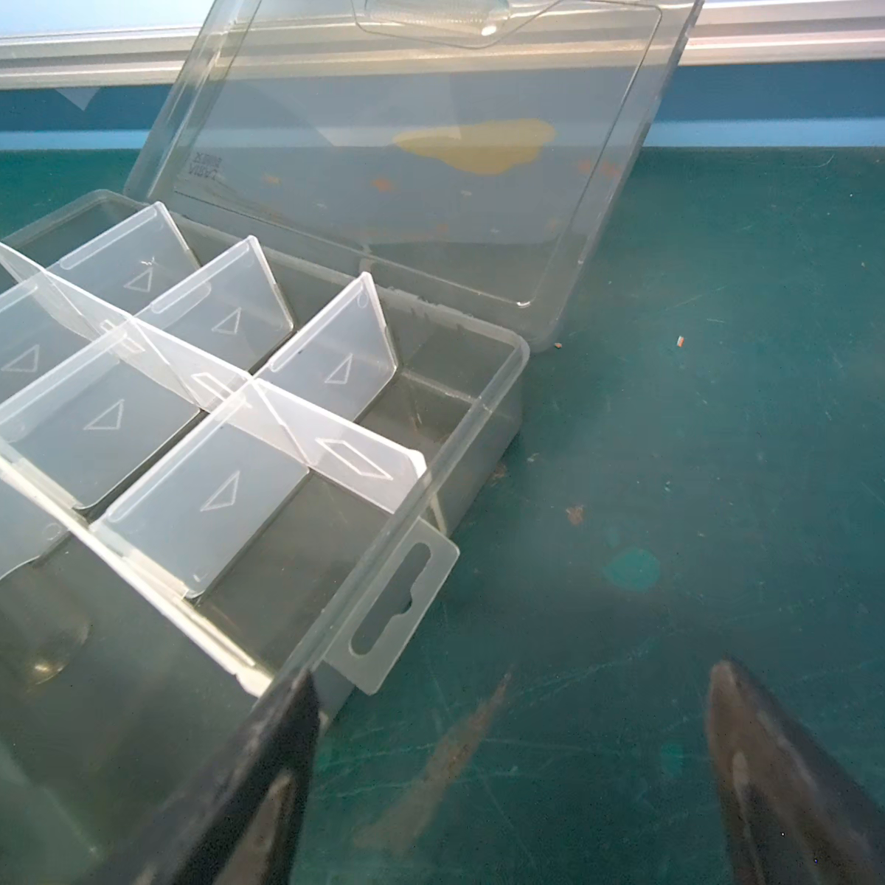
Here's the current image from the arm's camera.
Exercise: find the lateral displacement from the fingertips to the grey organizer box located at column 212, row 373. A rough figure will do.
Answer:
11 cm to the left.
Along the approach vector, what's the offset from the TCP to the grey organizer box located at column 212, row 373? A rough figure will do.
Answer:
Approx. 11 cm.
